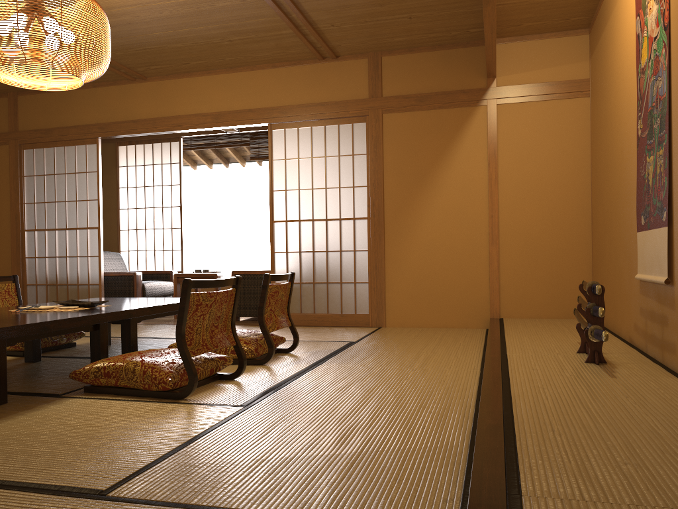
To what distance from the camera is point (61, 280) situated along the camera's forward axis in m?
9.53

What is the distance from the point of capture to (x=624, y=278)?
3.66m

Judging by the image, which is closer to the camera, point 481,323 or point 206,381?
point 206,381

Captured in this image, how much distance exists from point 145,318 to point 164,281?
3.37 metres

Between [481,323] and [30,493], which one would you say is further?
[481,323]

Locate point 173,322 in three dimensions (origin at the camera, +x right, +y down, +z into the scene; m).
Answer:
(-1.72, 0.58, 6.12)

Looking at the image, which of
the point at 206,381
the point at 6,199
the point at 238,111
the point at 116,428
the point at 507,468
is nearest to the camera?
the point at 507,468

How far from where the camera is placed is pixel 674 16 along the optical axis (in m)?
2.58

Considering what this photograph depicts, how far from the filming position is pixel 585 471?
1430mm

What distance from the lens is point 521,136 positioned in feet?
16.5

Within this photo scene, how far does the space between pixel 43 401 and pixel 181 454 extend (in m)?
1.13

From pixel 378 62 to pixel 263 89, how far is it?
1135 mm

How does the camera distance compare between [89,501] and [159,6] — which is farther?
[159,6]

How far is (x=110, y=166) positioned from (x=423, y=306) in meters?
5.07

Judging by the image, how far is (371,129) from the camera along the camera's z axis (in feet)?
17.5

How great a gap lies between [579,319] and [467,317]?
6.18 feet

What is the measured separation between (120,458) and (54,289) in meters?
8.81

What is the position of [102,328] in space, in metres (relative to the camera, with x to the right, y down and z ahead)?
(-1.32, 0.35, 3.28)

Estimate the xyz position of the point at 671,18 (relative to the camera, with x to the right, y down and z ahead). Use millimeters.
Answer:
(1483, -1104, 2616)

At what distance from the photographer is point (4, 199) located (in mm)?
6431

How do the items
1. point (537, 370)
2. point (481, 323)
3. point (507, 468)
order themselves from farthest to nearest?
point (481, 323) → point (537, 370) → point (507, 468)

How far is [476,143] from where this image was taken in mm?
5117

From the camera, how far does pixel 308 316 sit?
18.2 ft
